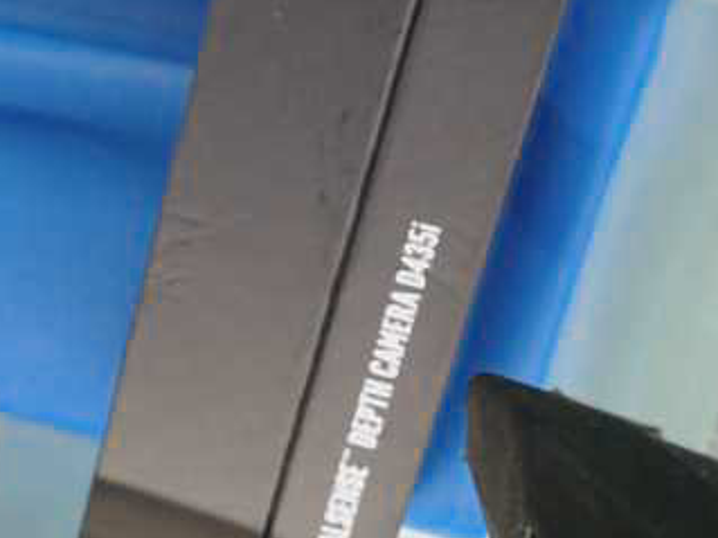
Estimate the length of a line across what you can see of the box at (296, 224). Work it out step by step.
True size ≈ 5.1 cm
Opposite edges: (170, 186), (476, 278)
Size in the image = √((476 - 170)² + (278 - 186)²) = 320 px
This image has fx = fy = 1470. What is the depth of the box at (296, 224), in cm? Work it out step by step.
Distance = focal length × true size / size in the image = 1470 × 5.1 / 320 = 23.4 cm
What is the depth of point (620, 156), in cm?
30.3
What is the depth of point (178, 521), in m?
0.247
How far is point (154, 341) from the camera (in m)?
0.241
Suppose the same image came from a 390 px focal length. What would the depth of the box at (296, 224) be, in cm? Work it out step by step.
Distance = focal length × true size / size in the image = 390 × 5.1 / 320 = 6.2 cm
